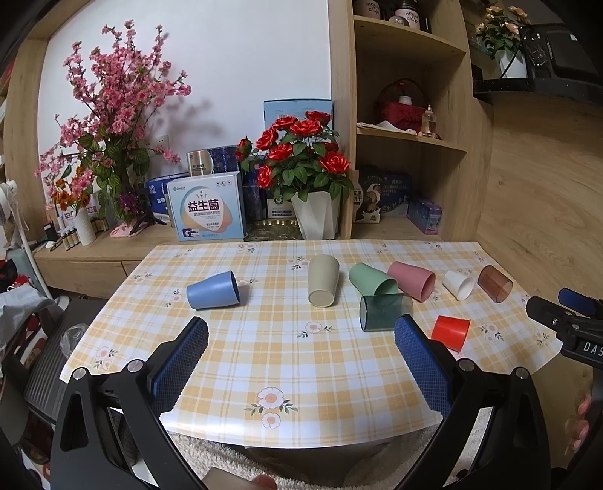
Q1. How wide do my fingers need to spread to hold the beige cup @ (323,271)?
A1. 62 millimeters

Q2. How far from the camera would you say the teal cup @ (371,281) is?
A2. 451 millimeters

Q3. In this image, which is closer: the blue cup @ (218,291) or the red cup @ (451,332)?
A3. The red cup

Q4. Judging from the image, how far is the beige cup @ (323,271) from the teal cup @ (371,281)?
A4. 104 millimeters

Q5. How much distance separates the camera from the beige cup @ (323,271)?
A5. 488 millimeters

